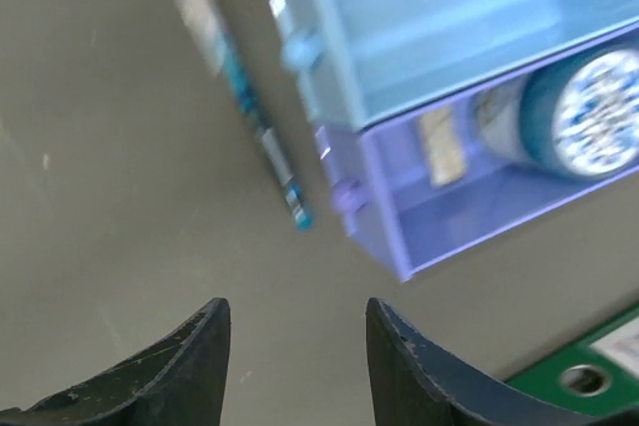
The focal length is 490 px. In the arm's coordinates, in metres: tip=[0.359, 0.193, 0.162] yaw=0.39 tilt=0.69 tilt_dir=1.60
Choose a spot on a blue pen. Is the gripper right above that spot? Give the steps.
Blue pen: pixel (198, 8)
Where the gripper would land: (229, 225)
Gap right in the picture ≈ -0.014 m
Gap up in the picture ≈ 0.114 m
Picture right, in the arm's axes = (cos(yaw), sin(yaw)) = (cos(0.39), sin(0.39)) = (0.925, 0.380)
Picture up, in the arm's axes = (-sin(yaw), cos(yaw)) = (-0.380, 0.925)
Move = gap right × picture right + gap up × picture up = -0.014 × (0.925, 0.380) + 0.114 × (-0.380, 0.925) = (-0.056, 0.100) m
New position = tip + move = (0.359, 0.193) + (-0.056, 0.100) = (0.303, 0.293) m
Length of the move = √((-0.056)² + 0.100²) = 0.115 m
Lined up (within 0.02 m)? 0.115 ≥ 0.02, so no
